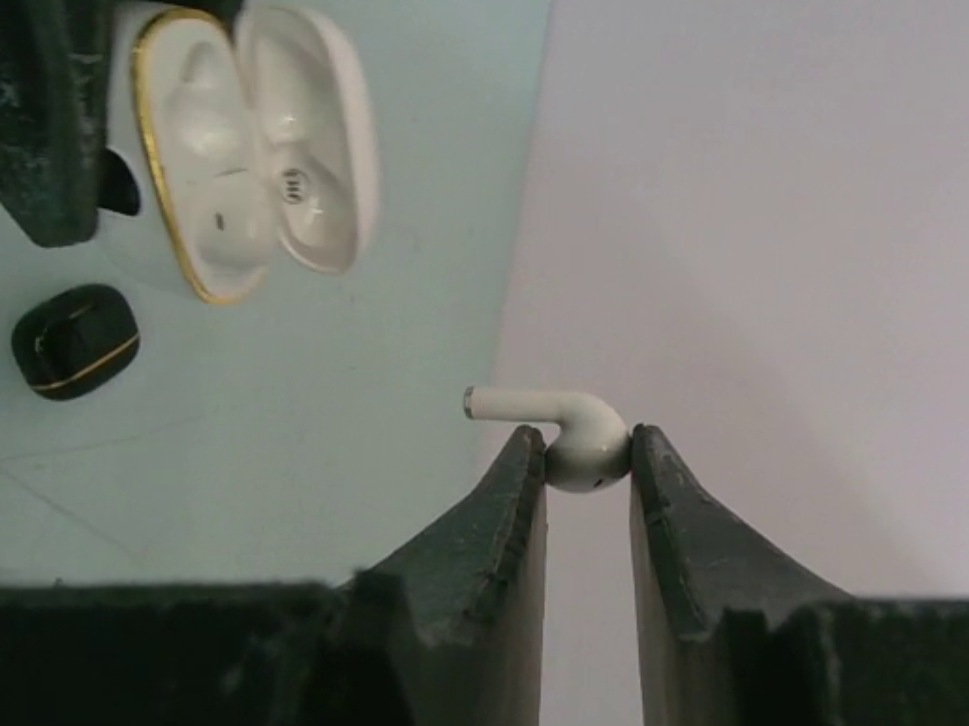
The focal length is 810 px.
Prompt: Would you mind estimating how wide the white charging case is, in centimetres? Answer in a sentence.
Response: The width across the white charging case works out to 4.5 centimeters.

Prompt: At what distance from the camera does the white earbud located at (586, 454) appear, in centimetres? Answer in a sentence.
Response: The white earbud located at (586, 454) has a depth from the camera of 13.7 centimeters.

